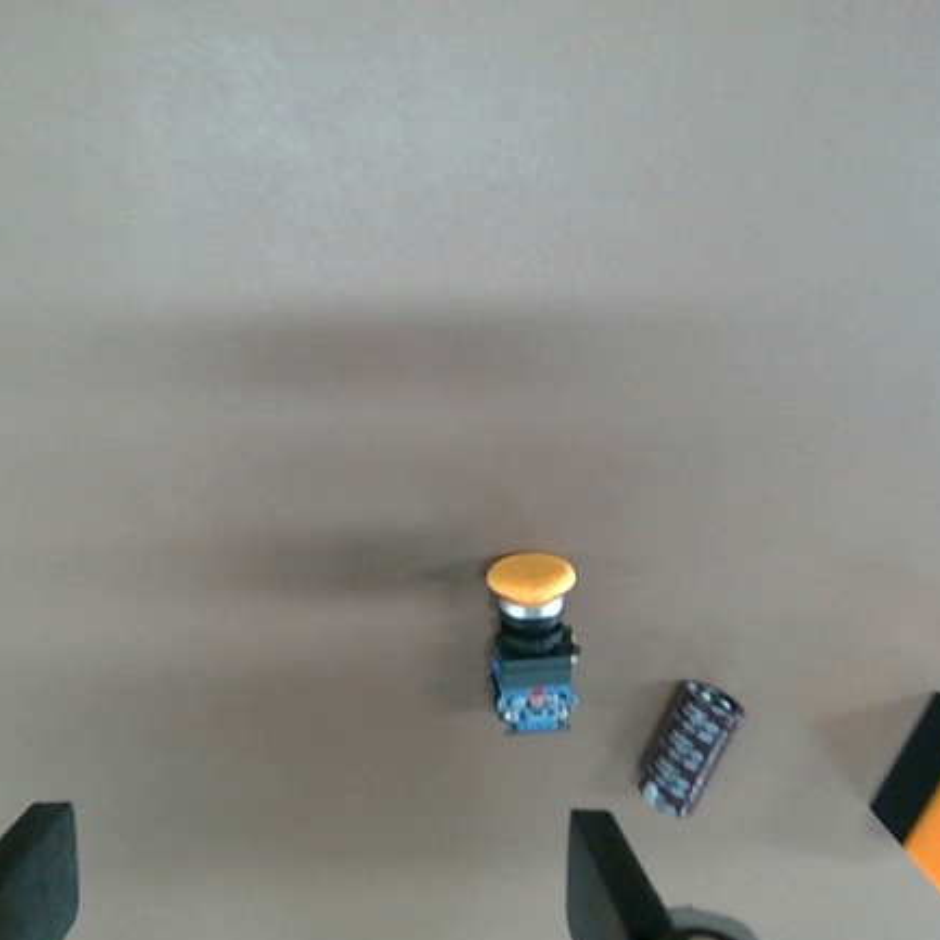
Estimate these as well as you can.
Question: Edge to edge, how wide is the dark cylinder in mm?
Answer: 32 millimetres.

Question: Can you measure the dark cylinder located at (689, 750) to the button located at (532, 639) in mm?
Answer: 101 millimetres.

Question: Work out how long the dark cylinder is. I need it in mm.
Answer: 66 millimetres.

Question: Range to the dark cylinder in mm?
Answer: 400 millimetres.

Question: What's the range from the camera to the button in mm?
Answer: 375 millimetres.

